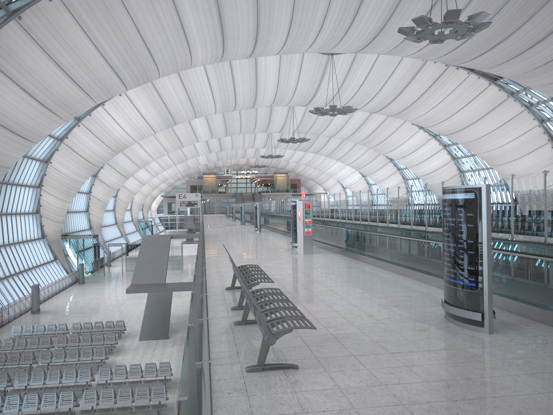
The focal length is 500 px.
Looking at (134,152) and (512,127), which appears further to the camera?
(134,152)

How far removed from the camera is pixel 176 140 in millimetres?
62682

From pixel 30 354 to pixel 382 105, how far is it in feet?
128

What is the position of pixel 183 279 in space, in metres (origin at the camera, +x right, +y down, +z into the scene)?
(-8.58, 6.69, 45.98)

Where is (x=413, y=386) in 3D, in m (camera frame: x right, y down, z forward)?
(1.24, 1.62, 4.51)

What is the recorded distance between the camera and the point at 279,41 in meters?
29.9

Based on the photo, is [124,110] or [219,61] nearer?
[219,61]

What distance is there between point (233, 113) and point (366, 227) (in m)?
45.3

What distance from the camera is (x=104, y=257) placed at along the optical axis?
171 feet

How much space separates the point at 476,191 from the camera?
632cm

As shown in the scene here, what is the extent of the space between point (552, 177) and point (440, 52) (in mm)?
26685

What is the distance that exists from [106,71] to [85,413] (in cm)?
1806

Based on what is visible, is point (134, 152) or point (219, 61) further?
point (134, 152)

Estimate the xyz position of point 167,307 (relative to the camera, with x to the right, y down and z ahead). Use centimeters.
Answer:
(-614, 565, 2802)

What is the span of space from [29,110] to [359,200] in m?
18.1

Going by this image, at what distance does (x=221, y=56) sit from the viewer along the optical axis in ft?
101

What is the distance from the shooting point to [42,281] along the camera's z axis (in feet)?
128

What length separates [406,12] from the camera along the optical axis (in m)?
27.9

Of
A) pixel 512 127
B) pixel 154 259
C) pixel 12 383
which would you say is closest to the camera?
pixel 12 383

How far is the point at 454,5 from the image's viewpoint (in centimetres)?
2743

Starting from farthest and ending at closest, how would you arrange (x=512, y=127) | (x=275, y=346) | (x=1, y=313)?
(x=512, y=127) > (x=1, y=313) > (x=275, y=346)

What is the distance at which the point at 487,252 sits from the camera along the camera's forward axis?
6.22m

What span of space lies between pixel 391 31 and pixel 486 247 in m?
26.4
